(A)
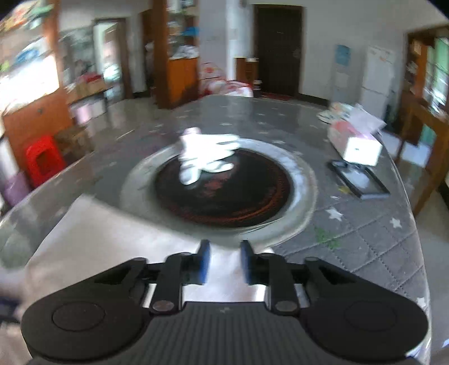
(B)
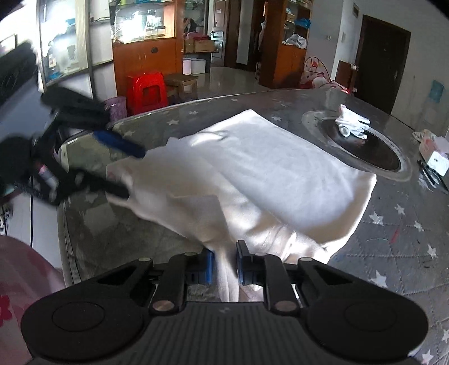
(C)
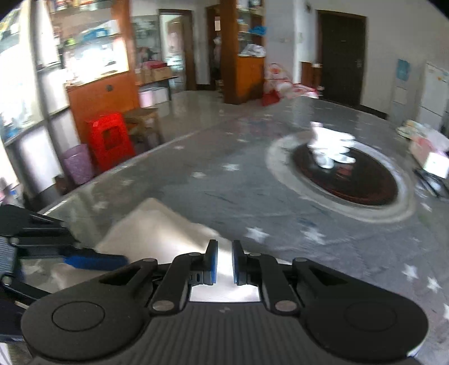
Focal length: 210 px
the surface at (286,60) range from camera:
2.81m
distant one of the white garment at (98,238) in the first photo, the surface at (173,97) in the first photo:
The surface at (173,97) in the first photo
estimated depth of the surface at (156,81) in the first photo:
2.88m
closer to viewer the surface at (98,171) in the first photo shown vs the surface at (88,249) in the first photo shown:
The surface at (88,249) in the first photo shown
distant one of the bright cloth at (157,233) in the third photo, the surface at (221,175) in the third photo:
The surface at (221,175) in the third photo
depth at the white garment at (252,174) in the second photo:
0.27m
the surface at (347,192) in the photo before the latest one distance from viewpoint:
0.26m
